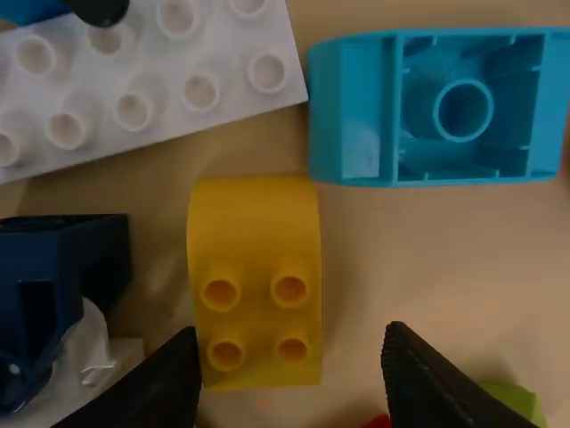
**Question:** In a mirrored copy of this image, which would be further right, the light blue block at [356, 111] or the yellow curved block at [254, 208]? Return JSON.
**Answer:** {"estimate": "the yellow curved block"}

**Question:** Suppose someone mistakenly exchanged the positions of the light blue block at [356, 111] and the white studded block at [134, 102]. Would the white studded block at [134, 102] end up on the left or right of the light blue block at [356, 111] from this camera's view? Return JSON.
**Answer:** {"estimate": "right"}

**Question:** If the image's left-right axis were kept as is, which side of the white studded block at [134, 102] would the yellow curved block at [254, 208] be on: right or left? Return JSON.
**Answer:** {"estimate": "right"}

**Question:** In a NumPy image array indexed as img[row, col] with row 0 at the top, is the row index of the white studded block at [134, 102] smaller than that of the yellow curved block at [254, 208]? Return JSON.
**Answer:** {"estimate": "yes"}

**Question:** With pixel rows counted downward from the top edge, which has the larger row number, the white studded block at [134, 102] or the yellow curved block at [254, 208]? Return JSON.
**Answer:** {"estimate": "the yellow curved block"}

